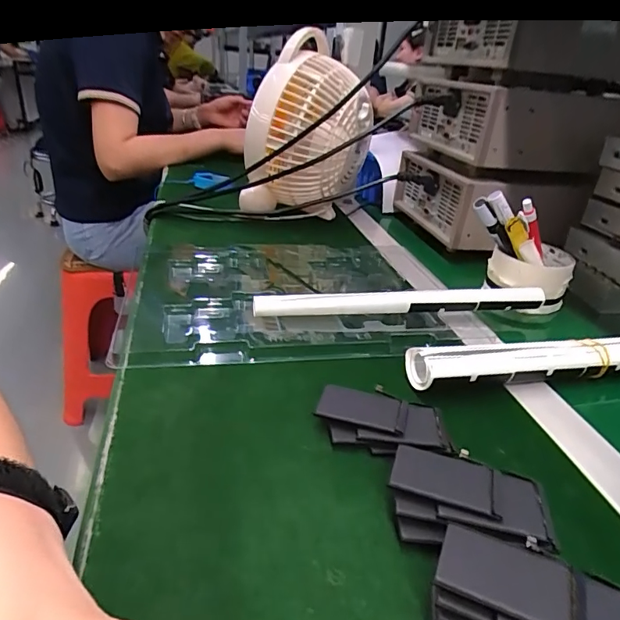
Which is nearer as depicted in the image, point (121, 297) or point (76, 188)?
point (76, 188)

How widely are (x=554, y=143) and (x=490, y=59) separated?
127 mm

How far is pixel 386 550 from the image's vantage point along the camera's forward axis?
0.24 metres

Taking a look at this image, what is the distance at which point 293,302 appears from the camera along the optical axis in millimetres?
418

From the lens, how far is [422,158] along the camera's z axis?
723 millimetres

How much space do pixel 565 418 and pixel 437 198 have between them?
1.259ft

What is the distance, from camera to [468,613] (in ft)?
0.64

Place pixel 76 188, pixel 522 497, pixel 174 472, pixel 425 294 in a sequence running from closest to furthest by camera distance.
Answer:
1. pixel 522 497
2. pixel 174 472
3. pixel 425 294
4. pixel 76 188

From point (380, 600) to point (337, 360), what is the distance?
198mm

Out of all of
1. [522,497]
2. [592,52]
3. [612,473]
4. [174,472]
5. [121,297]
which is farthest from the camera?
[121,297]

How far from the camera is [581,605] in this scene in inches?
7.55

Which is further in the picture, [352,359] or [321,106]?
[321,106]

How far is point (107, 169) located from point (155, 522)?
2.787 feet

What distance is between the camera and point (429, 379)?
34.7 cm

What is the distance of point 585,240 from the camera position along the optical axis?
59.5cm

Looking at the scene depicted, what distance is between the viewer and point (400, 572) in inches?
9.12

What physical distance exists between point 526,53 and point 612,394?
0.38 metres

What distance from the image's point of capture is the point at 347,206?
79.9 centimetres

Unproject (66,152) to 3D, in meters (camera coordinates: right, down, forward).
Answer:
(-0.511, -0.331, 0.979)

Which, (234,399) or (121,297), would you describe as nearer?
(234,399)

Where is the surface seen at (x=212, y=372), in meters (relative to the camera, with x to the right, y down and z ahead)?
(-0.076, 0.049, 0.365)

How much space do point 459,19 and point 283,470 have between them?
65.7 cm

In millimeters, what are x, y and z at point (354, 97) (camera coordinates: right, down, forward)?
(57, -275, 605)
